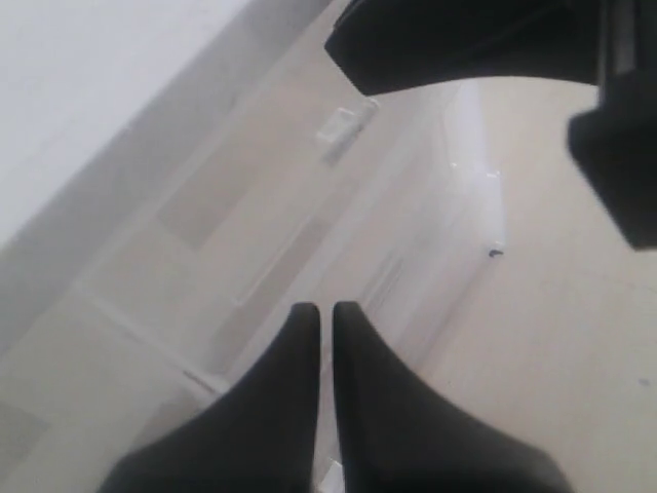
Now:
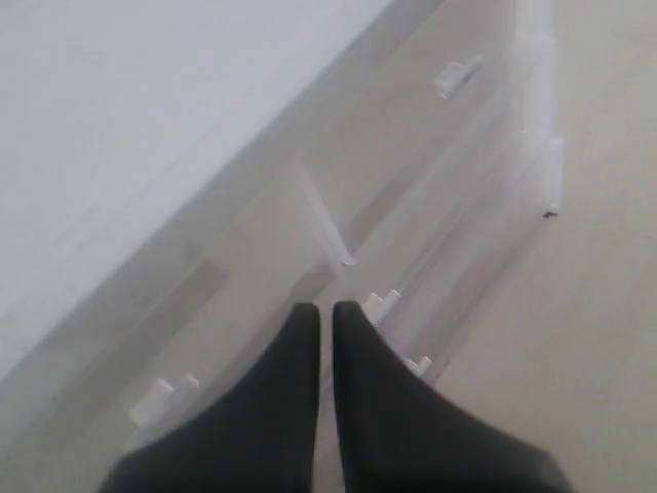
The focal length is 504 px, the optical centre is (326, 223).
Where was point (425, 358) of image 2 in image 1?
hidden
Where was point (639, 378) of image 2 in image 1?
[597, 449]
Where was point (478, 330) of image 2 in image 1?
hidden
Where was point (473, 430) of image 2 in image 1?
on the gripper
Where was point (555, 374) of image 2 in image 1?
hidden
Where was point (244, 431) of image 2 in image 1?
on the gripper
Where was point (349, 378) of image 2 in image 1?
on the gripper
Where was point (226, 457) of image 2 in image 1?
on the gripper
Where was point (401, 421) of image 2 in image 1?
on the gripper
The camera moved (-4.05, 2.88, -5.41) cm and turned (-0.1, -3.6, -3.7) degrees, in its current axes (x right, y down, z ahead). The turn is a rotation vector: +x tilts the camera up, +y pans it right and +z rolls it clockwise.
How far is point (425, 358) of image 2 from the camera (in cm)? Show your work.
Same point in image 1: hidden, so can't triangulate
Depth by eye ≈ 34.2 cm
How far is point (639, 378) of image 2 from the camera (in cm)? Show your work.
Same point in image 1: (597, 449)
Lens distortion: small
Without the rotation = (597, 449) rotated by (0.1, 3.6, 3.7) degrees = (623, 475)
Shift in y = 475 - 378 = 97 px
Pixels from centre = 475 - 223 = 252 px
Depth = (focal length · move down - pixels from centre · move ahead) / shift = (504 · 2.88 - 252 · (-5.41)) / 97 = (1451.52 - (-1363.32)) / 97 = 2814.84 / 97 = 29.0 cm
